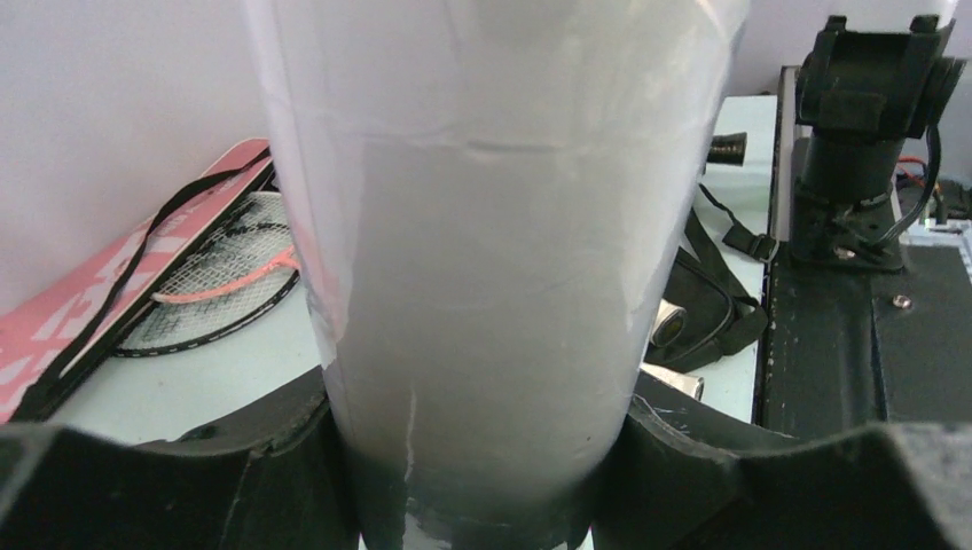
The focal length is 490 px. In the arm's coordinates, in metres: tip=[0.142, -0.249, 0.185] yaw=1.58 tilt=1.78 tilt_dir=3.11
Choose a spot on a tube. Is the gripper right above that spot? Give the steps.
Tube: pixel (491, 125)
Spot straight below the gripper: below the picture
Offset right in the picture ≈ 0.020 m
Offset up in the picture ≈ -0.058 m (measured parallel to the ground, though from here the point appears above the landing spot)
Picture right, in the arm's axes = (cos(yaw), sin(yaw)) = (cos(1.58), sin(1.58)) = (-0.009, 1.000)
Picture up, in the arm's axes = (-sin(yaw), cos(yaw)) = (-1.000, -0.009)
Move = offset right × picture right + offset up × picture up = 0.020 × (-0.009, 1.000) + (-0.058) × (-1.000, -0.009) = (0.058, 0.021) m
Goal = tip + move = (0.142, -0.249) + (0.058, 0.021) = (0.200, -0.228) m
Distance to move = √(0.058² + 0.021²) = 0.062 m
Lined up (within 0.02 m)? 0.062 ≥ 0.02, so no
